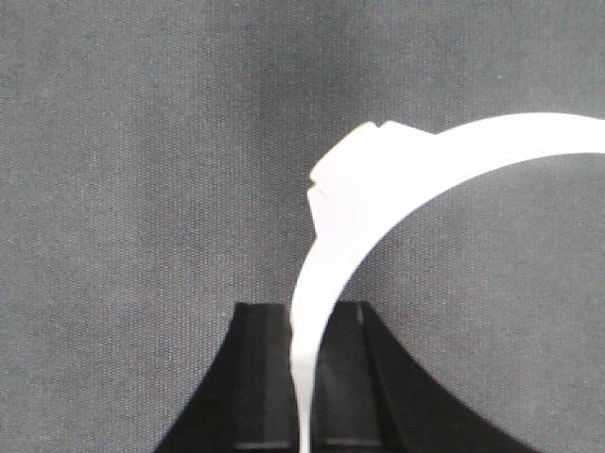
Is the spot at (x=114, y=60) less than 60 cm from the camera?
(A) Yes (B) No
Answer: A
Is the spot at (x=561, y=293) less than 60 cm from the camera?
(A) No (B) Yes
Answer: B
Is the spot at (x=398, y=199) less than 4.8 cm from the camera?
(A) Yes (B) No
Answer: B
